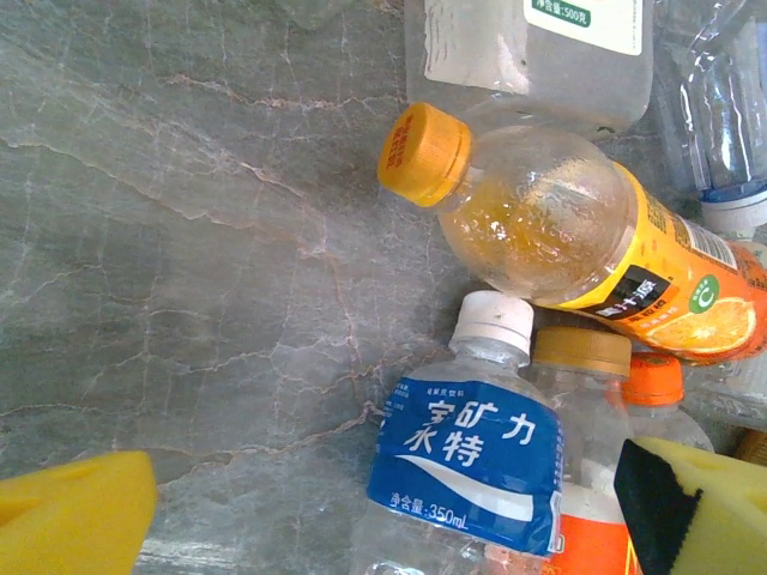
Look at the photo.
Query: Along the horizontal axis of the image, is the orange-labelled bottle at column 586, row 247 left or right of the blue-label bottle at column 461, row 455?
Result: right
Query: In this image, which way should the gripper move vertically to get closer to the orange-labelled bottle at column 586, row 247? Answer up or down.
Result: up
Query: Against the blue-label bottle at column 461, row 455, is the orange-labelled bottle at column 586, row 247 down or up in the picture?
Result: up
